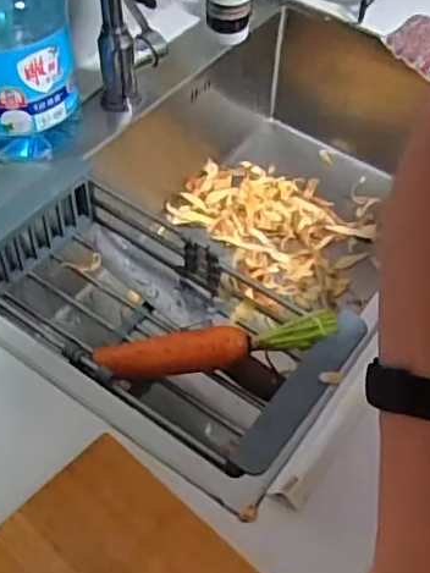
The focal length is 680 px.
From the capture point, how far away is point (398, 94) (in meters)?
1.123

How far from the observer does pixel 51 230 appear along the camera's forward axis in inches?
30.28

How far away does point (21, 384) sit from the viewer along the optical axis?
23.62 inches

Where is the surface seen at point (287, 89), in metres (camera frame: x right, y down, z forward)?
(0.116, -0.313, 1.082)

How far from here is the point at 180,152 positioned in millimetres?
1078

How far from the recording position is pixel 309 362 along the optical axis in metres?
0.612

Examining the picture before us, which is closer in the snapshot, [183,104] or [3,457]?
[3,457]

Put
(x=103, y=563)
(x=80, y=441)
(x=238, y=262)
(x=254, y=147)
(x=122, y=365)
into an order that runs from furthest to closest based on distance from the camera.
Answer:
(x=254, y=147) → (x=238, y=262) → (x=122, y=365) → (x=80, y=441) → (x=103, y=563)

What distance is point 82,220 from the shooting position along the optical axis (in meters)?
0.819

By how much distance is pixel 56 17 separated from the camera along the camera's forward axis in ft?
2.201

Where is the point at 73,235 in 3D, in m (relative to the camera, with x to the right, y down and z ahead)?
(-0.162, -0.059, 0.791)

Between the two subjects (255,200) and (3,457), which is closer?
(3,457)

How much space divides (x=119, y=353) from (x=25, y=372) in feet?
0.316

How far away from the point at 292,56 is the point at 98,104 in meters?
0.366

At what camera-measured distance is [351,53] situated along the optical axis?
1.074m

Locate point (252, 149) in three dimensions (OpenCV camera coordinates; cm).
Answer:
(5.7, -21.0, 104.4)

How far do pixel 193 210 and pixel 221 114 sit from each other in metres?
0.192

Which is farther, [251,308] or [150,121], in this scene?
[150,121]

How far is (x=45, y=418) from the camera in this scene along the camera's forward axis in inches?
23.33

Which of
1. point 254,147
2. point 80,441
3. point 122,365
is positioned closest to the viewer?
point 80,441

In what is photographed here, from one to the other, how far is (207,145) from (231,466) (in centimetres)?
64.8

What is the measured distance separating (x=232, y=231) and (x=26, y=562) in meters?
0.589

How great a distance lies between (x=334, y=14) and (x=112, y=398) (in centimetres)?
66.9
